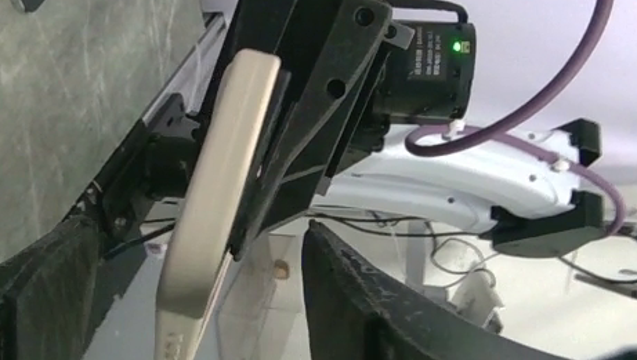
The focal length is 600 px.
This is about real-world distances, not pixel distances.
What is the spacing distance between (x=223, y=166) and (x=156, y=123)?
1.611 ft

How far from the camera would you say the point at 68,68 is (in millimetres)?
462

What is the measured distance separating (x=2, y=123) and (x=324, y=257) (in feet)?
1.15

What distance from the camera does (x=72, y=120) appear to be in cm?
47.2

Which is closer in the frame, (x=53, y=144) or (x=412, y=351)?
(x=412, y=351)

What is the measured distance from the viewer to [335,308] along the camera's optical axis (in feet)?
0.35

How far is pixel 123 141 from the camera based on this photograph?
55.8cm

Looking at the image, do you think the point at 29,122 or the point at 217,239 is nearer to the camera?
the point at 217,239

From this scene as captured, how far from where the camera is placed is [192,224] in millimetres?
148

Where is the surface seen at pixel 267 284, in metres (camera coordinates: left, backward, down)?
(0.092, -1.041, 0.181)

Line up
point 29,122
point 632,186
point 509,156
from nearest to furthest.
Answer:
1. point 29,122
2. point 509,156
3. point 632,186

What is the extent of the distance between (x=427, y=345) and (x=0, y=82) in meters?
0.40

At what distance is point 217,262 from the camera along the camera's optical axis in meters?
0.15

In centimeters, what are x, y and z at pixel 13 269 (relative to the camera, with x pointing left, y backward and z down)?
(5.4, -9.8, 1.6)

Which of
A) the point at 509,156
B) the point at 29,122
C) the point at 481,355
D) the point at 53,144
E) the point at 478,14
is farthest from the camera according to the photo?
the point at 478,14

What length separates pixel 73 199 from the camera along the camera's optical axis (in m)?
0.48

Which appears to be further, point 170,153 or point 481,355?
point 170,153

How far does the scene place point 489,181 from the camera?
493mm

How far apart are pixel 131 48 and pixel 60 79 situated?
0.13 meters

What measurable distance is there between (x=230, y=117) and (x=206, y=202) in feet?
0.07

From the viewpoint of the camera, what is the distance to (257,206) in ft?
0.73

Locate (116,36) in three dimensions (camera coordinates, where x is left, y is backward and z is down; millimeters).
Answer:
(190, -536, -135)

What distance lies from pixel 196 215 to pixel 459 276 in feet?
2.94
